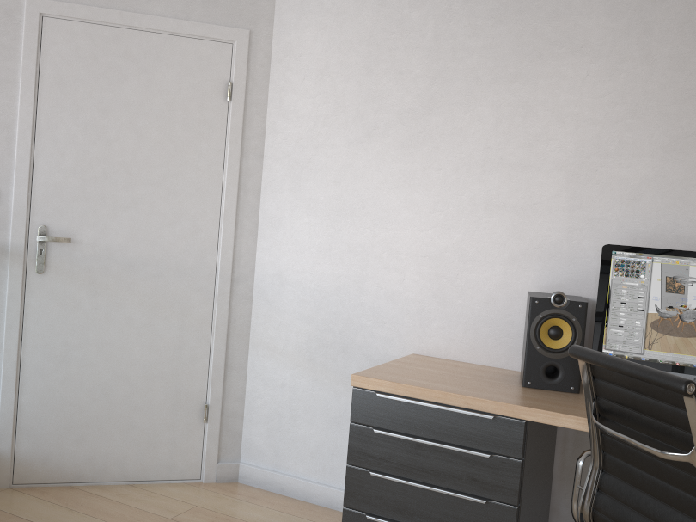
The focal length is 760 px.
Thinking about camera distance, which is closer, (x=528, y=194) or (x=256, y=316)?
(x=528, y=194)

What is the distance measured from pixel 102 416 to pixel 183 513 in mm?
591

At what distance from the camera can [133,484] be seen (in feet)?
11.5

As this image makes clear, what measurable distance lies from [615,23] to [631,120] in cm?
37

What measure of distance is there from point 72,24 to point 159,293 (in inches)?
48.9

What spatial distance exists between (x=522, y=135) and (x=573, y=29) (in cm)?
44

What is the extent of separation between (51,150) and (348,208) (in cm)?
132

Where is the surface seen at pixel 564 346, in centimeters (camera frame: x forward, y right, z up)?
(272, 76, -30)

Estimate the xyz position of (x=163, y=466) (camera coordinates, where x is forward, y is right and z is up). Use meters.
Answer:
(3.55, -0.86, -0.96)

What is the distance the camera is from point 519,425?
2466 millimetres

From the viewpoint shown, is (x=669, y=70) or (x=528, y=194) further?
(x=528, y=194)

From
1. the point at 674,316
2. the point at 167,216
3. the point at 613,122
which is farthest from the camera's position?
the point at 167,216

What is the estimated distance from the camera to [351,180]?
3.38 meters

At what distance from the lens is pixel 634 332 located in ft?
8.87

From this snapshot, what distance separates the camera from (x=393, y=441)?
266 centimetres

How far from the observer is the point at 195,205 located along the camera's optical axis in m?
3.49

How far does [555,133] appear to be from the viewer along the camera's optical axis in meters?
2.98

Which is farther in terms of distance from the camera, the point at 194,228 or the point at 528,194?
the point at 194,228

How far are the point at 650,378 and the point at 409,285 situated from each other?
146cm

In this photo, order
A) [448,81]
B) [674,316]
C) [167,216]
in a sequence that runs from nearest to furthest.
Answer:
[674,316] < [448,81] < [167,216]

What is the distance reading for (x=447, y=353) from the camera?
319 cm

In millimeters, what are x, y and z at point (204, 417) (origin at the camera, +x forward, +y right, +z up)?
(3577, -672, -734)

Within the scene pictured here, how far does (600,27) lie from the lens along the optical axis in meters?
2.90
